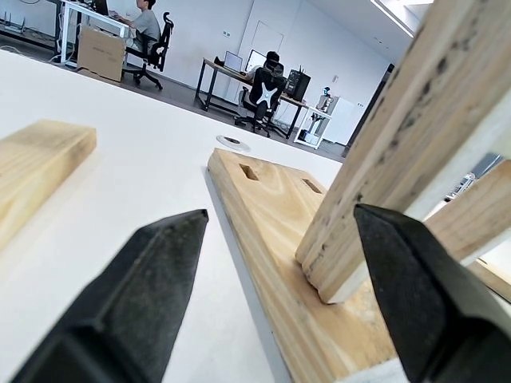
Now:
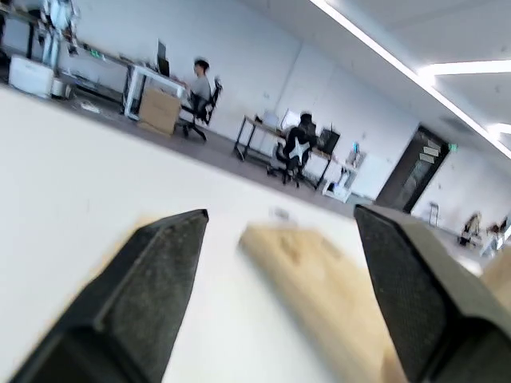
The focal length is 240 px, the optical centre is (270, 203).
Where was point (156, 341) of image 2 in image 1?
on the gripper
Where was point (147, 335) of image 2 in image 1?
on the gripper
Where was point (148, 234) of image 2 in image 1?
on the gripper
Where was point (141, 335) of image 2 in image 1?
on the gripper
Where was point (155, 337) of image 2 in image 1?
on the gripper
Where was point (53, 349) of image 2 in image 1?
on the gripper
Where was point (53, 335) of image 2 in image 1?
on the gripper
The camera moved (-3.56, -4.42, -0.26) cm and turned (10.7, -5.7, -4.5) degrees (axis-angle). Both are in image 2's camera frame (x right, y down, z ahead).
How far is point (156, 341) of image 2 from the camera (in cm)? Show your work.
Same point in image 1: it moves with the camera, so can't triangulate
Estimated depth ≈ 6.2 cm
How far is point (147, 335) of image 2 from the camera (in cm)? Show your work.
Same point in image 1: it moves with the camera, so can't triangulate
Estimated depth ≈ 5.8 cm
